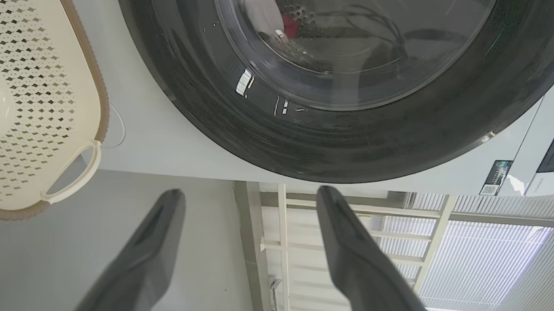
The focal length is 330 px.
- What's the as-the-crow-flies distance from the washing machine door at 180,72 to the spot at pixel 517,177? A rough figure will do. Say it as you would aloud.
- Forty-eight centimetres
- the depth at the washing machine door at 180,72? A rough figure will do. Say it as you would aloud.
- Thirty-eight centimetres
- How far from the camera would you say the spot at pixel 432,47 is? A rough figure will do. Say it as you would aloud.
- Thirty-eight centimetres
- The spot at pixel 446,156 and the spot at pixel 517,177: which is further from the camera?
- The spot at pixel 517,177
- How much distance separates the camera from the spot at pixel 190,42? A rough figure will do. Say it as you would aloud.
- Thirty-seven centimetres
